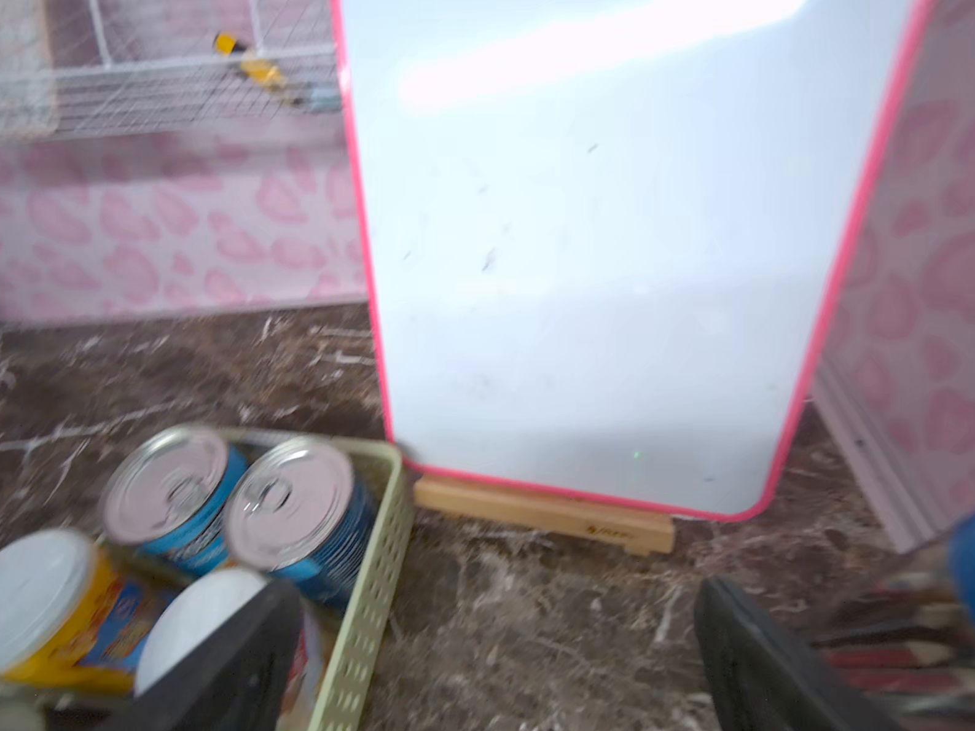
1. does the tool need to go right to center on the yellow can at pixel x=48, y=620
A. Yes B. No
B
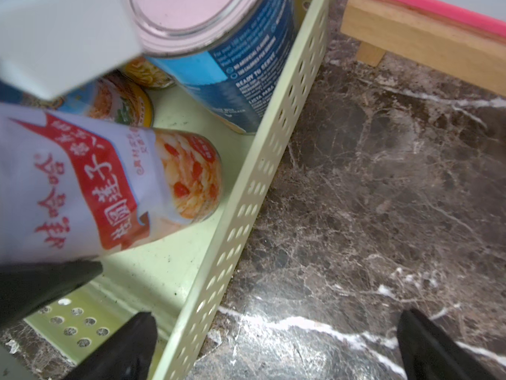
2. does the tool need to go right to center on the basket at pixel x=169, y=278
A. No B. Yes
A
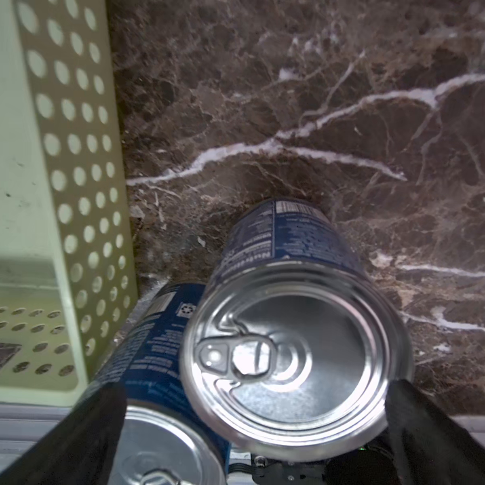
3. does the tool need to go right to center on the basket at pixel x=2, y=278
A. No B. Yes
A
